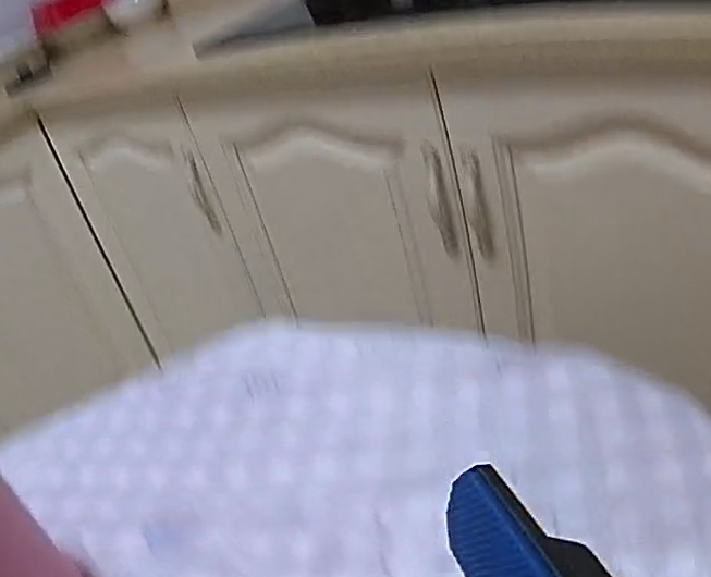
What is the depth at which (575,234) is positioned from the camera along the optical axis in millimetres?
696

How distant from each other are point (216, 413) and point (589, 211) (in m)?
0.459

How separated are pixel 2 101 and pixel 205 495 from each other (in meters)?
1.205

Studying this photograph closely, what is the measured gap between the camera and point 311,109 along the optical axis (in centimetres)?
79.1

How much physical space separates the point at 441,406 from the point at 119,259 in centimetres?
106.6

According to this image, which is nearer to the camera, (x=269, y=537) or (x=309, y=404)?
(x=269, y=537)

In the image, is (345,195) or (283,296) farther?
(283,296)

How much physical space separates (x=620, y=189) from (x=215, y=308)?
76.7 centimetres

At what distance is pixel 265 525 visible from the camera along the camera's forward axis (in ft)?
1.008

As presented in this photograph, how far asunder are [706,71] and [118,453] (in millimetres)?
556

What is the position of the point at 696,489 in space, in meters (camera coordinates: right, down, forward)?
(0.156, 0.085, 0.262)

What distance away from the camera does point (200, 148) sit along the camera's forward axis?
3.080 ft

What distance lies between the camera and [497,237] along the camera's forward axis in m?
0.759

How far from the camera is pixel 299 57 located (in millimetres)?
746

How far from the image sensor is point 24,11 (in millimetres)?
1596

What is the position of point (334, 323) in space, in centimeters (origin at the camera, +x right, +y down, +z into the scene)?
(-3.1, 5.3, 101.9)

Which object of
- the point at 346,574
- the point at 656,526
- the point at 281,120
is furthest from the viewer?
the point at 281,120

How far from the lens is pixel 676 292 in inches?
26.05

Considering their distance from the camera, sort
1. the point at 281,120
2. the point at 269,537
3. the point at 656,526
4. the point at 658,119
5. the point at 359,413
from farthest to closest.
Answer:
the point at 281,120, the point at 658,119, the point at 359,413, the point at 269,537, the point at 656,526

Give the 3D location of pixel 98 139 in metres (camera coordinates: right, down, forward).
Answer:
(-0.428, -0.256, 1.061)

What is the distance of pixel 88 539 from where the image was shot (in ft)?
1.039

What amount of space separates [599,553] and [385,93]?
57.1 centimetres
